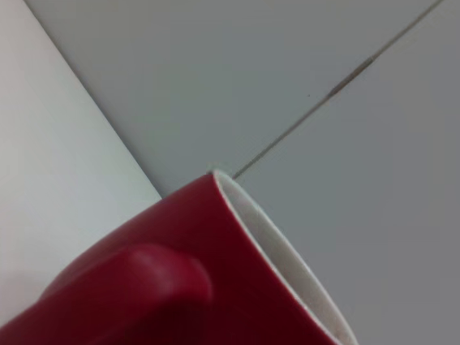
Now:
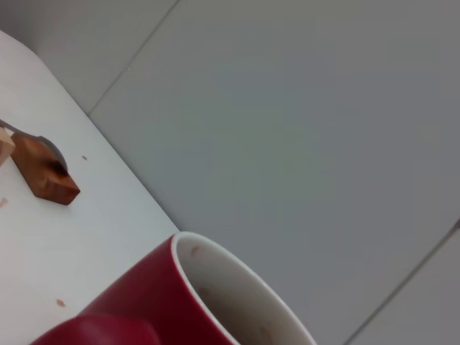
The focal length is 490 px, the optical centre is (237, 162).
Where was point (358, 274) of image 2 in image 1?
[244, 132]
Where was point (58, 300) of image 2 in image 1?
out of view
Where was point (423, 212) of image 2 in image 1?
[309, 81]
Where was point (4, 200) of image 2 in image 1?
out of view
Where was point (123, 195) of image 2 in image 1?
[25, 31]
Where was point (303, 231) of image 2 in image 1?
[202, 92]
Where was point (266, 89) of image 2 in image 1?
out of view
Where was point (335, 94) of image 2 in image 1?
out of view
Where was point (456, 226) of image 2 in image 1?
[334, 95]
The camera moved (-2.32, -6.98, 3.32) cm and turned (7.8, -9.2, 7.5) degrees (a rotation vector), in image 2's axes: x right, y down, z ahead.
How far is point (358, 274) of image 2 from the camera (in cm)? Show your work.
Same point in image 1: (244, 132)
Lens distortion: small
Corrected for the turn = (244, 132) rotated by (-7.8, 9.2, -7.5) degrees = (324, 193)
Shift in y = 193 - 274 = -81 px
Pixels from centre = 193 - 162 = 31 px
Depth = (focal length * move down - pixels from centre * move ahead) / shift = (490 * (-6.98) - 31 * 3.32) / (-81) = (-3420.2 - 102.92) / (-81) = -3523.12 / (-81) = 43.5 cm
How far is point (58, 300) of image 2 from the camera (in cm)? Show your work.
Same point in image 1: out of view, so can't triangulate
Estimated depth: about 26.8 cm
